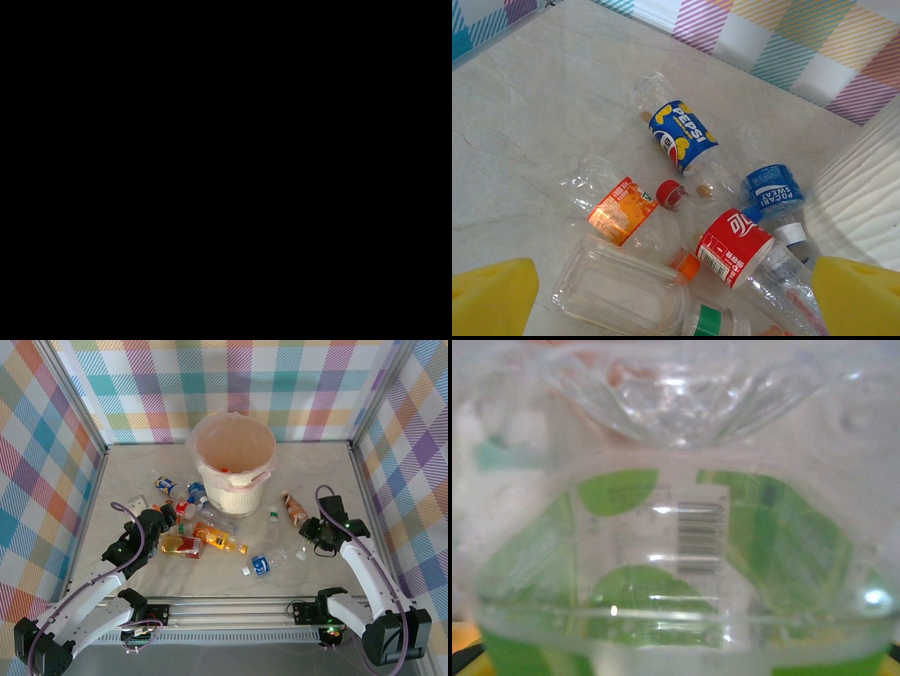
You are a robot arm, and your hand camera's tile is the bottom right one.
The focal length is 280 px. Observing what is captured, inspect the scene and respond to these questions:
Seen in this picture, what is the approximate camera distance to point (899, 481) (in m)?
0.161

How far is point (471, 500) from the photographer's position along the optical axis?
257 mm

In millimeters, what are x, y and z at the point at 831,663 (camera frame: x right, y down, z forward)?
(33, 32, 56)

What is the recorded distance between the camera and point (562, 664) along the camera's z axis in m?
0.059

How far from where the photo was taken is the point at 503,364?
22.7 centimetres

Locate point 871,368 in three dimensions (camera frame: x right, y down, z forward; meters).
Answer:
(0.115, -0.081, 0.158)

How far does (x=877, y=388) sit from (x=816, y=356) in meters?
0.040

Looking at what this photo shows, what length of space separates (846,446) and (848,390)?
0.033 metres

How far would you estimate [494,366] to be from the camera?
0.230m

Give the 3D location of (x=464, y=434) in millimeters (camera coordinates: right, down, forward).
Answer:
(-188, -67, 245)

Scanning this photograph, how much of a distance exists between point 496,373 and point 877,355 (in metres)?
0.278

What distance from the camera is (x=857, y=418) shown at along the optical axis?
16.3 centimetres

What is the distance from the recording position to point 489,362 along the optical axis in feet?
0.757

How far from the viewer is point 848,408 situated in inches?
6.44

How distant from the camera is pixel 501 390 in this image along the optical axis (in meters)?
0.231

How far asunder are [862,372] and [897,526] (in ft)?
0.307
